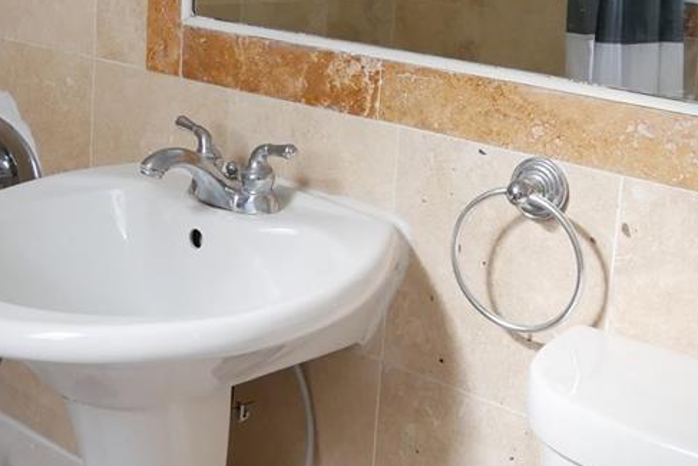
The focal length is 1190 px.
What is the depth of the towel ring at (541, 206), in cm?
135.7
